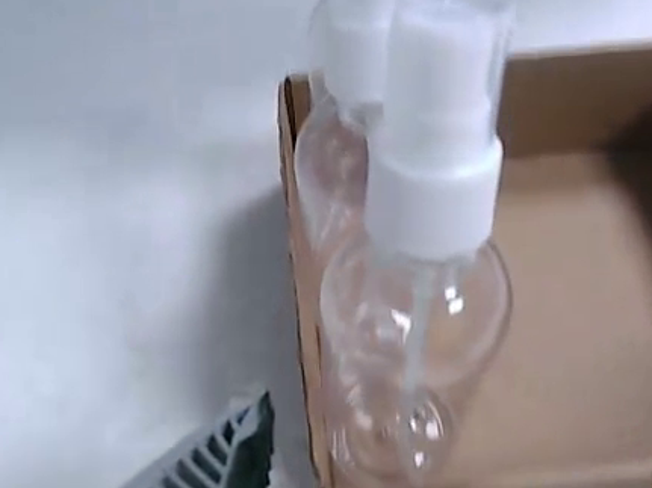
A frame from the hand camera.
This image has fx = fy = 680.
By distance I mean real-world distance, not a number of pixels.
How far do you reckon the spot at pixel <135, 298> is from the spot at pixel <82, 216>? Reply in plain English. Just about 0.046 m.
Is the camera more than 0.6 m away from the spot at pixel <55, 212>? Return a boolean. false
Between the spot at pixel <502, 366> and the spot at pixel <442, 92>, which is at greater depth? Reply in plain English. Farther: the spot at pixel <502, 366>
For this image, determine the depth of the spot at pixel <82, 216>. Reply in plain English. Roughly 0.267 m.
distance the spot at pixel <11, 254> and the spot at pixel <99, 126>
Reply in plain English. Just about 0.070 m.
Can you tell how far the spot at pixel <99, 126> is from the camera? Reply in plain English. It's roughly 0.296 m from the lens.
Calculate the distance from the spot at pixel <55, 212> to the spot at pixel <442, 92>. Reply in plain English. 0.202 m
